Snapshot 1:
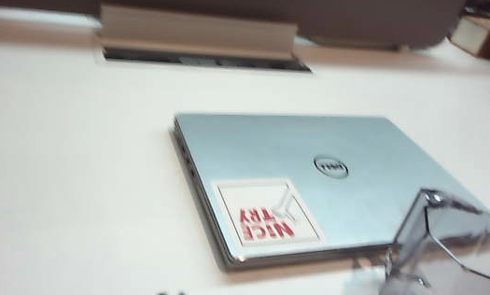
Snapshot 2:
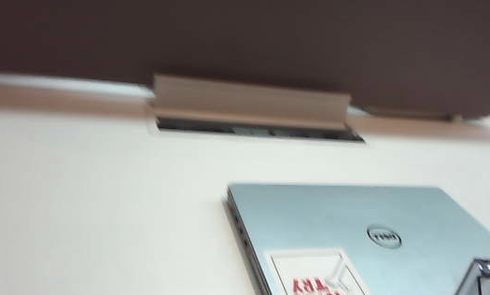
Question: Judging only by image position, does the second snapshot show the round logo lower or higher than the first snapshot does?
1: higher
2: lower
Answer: 2

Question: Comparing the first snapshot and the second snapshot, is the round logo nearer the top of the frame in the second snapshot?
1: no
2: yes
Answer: 1

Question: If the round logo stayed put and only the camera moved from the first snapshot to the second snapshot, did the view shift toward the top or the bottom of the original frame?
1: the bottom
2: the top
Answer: 2

